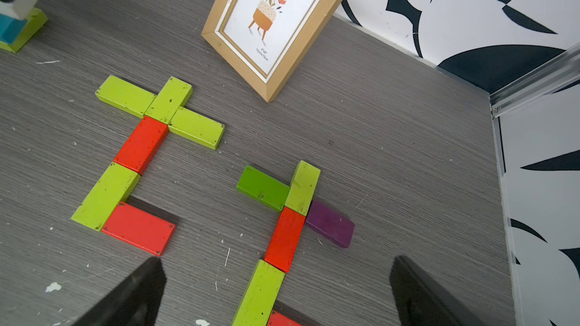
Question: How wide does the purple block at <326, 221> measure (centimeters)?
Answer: 3.1 centimeters

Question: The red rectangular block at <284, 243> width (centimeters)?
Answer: 2.9 centimeters

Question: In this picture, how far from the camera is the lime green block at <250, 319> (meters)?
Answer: 0.225 meters

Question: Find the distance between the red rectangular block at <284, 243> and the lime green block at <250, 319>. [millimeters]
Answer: 70 millimeters

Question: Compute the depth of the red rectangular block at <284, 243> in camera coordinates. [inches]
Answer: 10.2 inches

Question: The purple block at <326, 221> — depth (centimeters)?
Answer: 28.1 centimeters

